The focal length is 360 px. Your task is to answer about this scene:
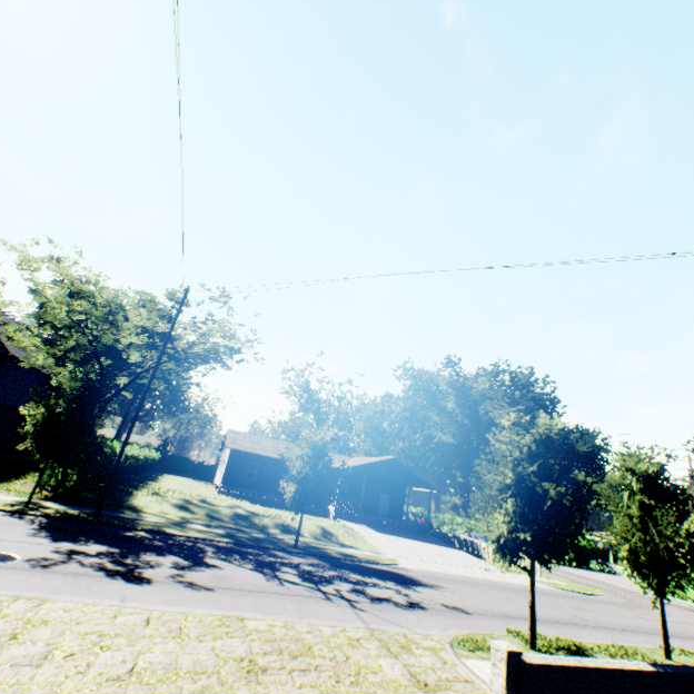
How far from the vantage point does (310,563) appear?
15890mm

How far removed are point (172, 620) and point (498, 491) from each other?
31.4 feet

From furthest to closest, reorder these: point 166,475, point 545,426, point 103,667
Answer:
point 166,475 > point 545,426 > point 103,667

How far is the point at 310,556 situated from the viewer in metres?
17.4

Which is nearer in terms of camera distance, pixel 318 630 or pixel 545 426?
pixel 318 630

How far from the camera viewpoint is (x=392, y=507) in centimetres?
3951

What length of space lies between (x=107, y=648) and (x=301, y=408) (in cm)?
6264

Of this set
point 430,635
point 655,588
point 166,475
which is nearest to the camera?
point 430,635

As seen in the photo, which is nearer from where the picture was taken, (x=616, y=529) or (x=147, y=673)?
(x=147, y=673)

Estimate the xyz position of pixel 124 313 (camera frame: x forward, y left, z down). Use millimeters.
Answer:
(67151, 42093, -6087)

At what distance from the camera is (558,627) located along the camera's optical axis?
13.5 meters

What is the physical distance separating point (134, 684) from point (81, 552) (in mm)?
7677

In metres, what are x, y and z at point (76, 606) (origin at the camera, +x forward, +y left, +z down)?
(7.27, 5.60, 5.41)

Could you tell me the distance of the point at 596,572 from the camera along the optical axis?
138ft

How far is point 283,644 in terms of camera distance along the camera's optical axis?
24.2ft

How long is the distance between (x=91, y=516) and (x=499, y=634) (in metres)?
16.9

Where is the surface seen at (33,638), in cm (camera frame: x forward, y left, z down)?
(582, 520, 487)

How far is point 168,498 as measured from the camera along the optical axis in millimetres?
23649

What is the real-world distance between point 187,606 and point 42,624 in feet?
9.68

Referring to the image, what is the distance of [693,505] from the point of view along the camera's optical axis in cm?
1336

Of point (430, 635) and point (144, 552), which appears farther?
point (144, 552)

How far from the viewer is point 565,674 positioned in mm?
7448

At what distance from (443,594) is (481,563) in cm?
1458
